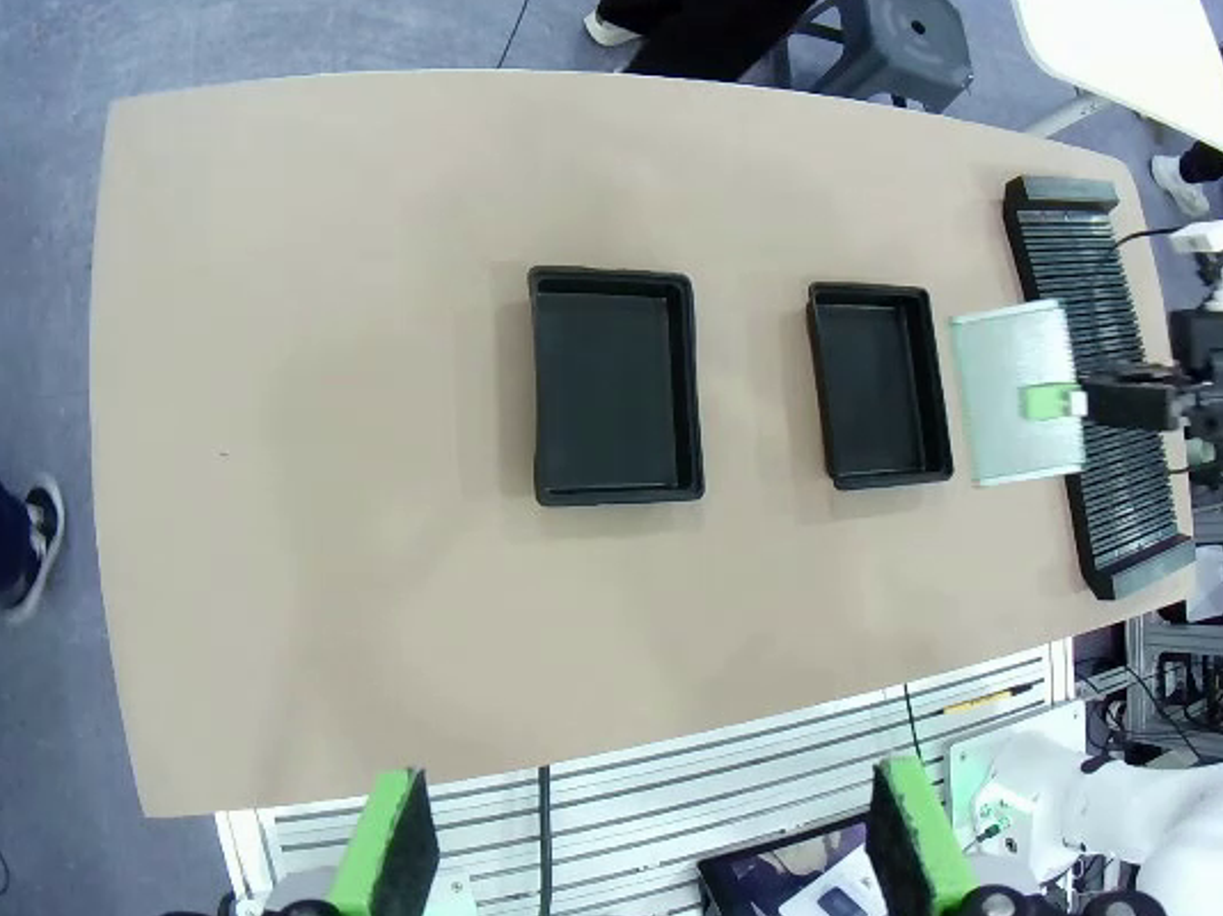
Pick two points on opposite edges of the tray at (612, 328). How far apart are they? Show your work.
Actual size ≈ 13.0 cm
Edges: (537, 387), (695, 383)
Size in the image = √((695 - 537)² + (387 - 383)²) = 158 px
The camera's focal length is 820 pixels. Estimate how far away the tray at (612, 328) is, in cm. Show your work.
Distance = focal length × actual size / size in the image = 820 × 13.0 / 158 = 67.5 cm
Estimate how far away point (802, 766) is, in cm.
88.0
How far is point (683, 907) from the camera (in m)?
0.833
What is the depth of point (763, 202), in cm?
72.5
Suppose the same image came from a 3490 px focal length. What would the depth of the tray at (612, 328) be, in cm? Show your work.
Distance = focal length × actual size / size in the image = 3490 × 13.0 / 158 = 287.2 cm
